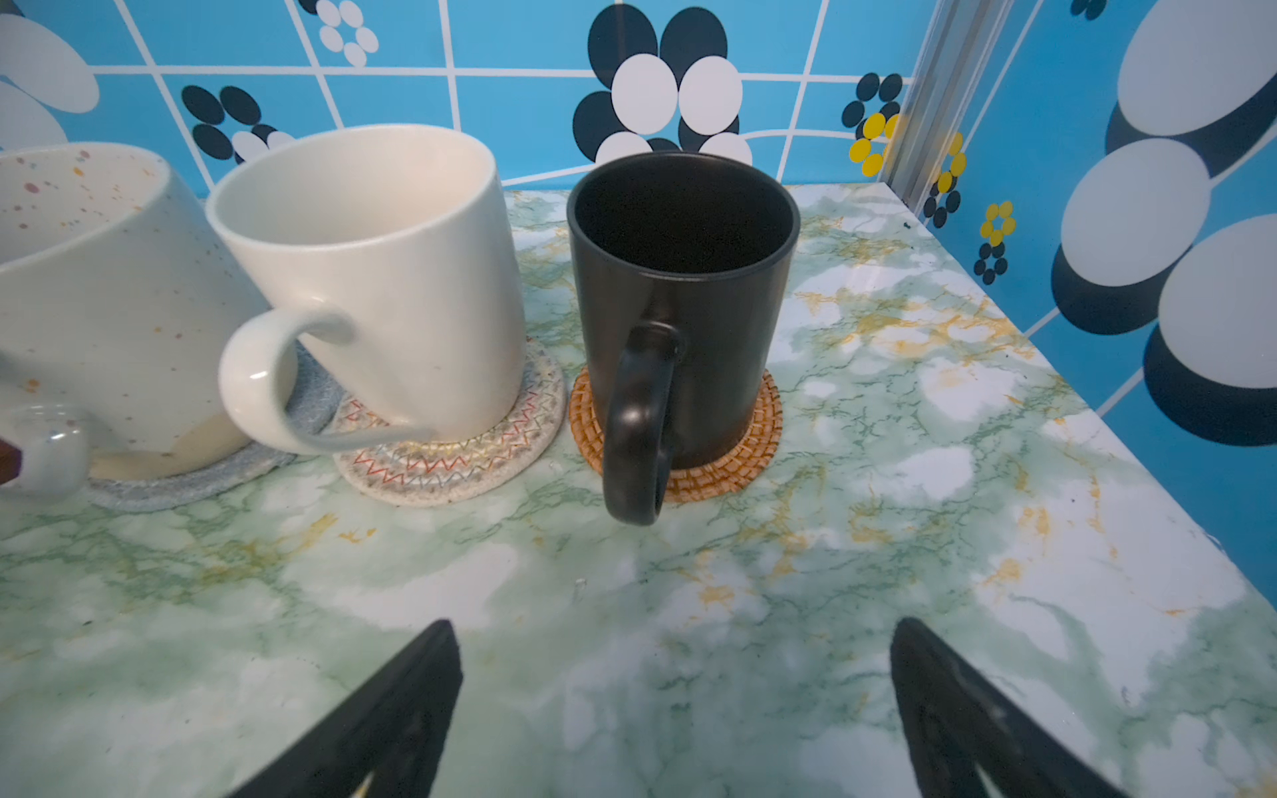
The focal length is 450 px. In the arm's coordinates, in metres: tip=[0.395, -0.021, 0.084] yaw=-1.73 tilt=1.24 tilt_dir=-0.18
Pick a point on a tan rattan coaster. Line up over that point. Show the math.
Tan rattan coaster: at (698, 483)
Spot straight below the gripper: (652, 720)
Gap right in the picture ≈ 0.018 m
Gap up in the picture ≈ 0.082 m
Picture right, in the arm's axes = (cos(yaw), sin(yaw)) = (cos(-1.73), sin(-1.73)) = (-0.159, -0.987)
Picture up, in the arm's axes = (-sin(yaw), cos(yaw)) = (0.987, -0.159)
Move = gap right × picture right + gap up × picture up = 0.018 × (-0.159, -0.987) + 0.082 × (0.987, -0.159) = (0.078, -0.031) m
Target = tip + move = (0.395, -0.021) + (0.078, -0.031) = (0.473, -0.052) m
Length of the move = √(0.078² + (-0.031)²) = 0.084 m
Already lined up (within 0.02 m)? 0.084 ≥ 0.02, so no
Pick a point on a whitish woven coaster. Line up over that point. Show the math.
Whitish woven coaster: at (419, 475)
Spot straight below the gripper: (652, 720)
Gap right in the picture ≈ -0.104 m
Gap up in the picture ≈ 0.080 m
Picture right, in the arm's axes = (cos(yaw), sin(yaw)) = (cos(-1.73), sin(-1.73)) = (-0.159, -0.987)
Picture up, in the arm's axes = (-sin(yaw), cos(yaw)) = (0.987, -0.159)
Move = gap right × picture right + gap up × picture up = -0.104 × (-0.159, -0.987) + 0.080 × (0.987, -0.159) = (0.095, 0.090) m
Target = tip + move = (0.395, -0.021) + (0.095, 0.090) = (0.490, 0.069) m
Length of the move = √(0.095² + 0.090²) = 0.131 m
Already lined up (within 0.02 m)? 0.131 ≥ 0.02, so no
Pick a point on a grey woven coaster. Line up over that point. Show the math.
Grey woven coaster: at (316, 392)
Spot straight below the gripper: (652, 720)
Gap right in the picture ≈ -0.169 m
Gap up in the picture ≈ 0.122 m
Picture right, in the arm's axes = (cos(yaw), sin(yaw)) = (cos(-1.73), sin(-1.73)) = (-0.159, -0.987)
Picture up, in the arm's axes = (-sin(yaw), cos(yaw)) = (0.987, -0.159)
Move = gap right × picture right + gap up × picture up = -0.169 × (-0.159, -0.987) + 0.122 × (0.987, -0.159) = (0.147, 0.147) m
Target = tip + move = (0.395, -0.021) + (0.147, 0.147) = (0.542, 0.126) m
Length of the move = √(0.147² + 0.147²) = 0.208 m
Already lined up (within 0.02 m)? 0.208 ≥ 0.02, so no
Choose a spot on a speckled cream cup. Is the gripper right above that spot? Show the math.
Speckled cream cup: at (148, 286)
Spot straight below the gripper: (652, 720)
Gap right in the picture ≈ -0.170 m
Gap up in the picture ≈ 0.092 m
Picture right, in the arm's axes = (cos(yaw), sin(yaw)) = (cos(-1.73), sin(-1.73)) = (-0.159, -0.987)
Picture up, in the arm's axes = (-sin(yaw), cos(yaw)) = (0.987, -0.159)
Move = gap right × picture right + gap up × picture up = -0.170 × (-0.159, -0.987) + 0.092 × (0.987, -0.159) = (0.118, 0.153) m
Target = tip + move = (0.395, -0.021) + (0.118, 0.153) = (0.513, 0.132) m
Length of the move = √(0.118² + 0.153²) = 0.193 m
Lined up (within 0.02 m)? 0.193 ≥ 0.02, so no
